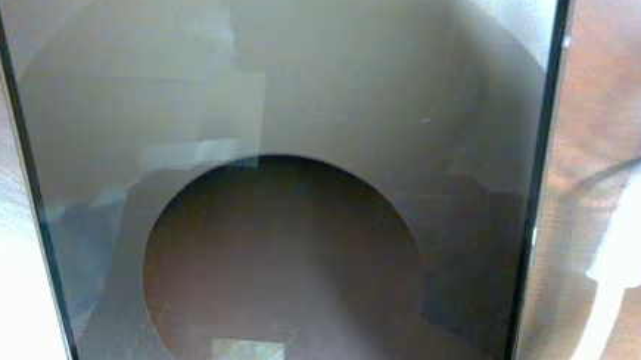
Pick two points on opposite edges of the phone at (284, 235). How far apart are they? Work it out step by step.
Physical span ≈ 7.9 cm
Edges: (41, 235), (532, 235)
Apparent span = 532 - 41 = 491 px
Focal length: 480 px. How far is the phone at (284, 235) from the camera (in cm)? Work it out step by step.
Distance from the camera = focal length · physical span / apparent span = 480 · 7.9 / 491 = 7.7 cm
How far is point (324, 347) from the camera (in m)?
0.084
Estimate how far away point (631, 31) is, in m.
0.381
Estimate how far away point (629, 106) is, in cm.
43.0
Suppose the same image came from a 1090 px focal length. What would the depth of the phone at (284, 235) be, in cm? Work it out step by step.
Distance from the camera = focal length · physical span / apparent span = 1090 · 7.9 / 491 = 17.5 cm
